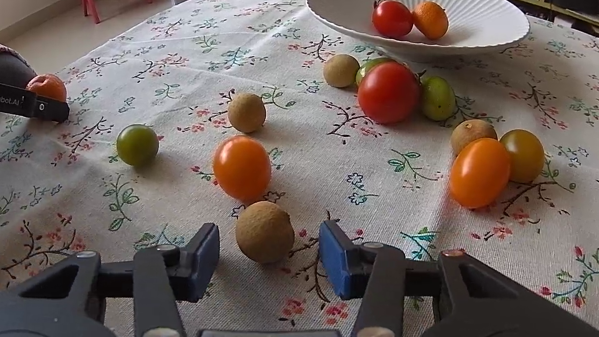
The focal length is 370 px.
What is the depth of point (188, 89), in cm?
29.6
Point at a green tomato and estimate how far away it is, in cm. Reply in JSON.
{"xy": [136, 144], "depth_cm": 21.6}
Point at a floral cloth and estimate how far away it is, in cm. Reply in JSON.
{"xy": [27, 194], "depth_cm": 21.2}
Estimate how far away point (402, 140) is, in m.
0.217
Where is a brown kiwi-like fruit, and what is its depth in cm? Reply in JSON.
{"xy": [470, 130], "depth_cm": 18.4}
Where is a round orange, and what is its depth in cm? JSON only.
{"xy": [49, 86], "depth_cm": 28.0}
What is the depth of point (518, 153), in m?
0.160
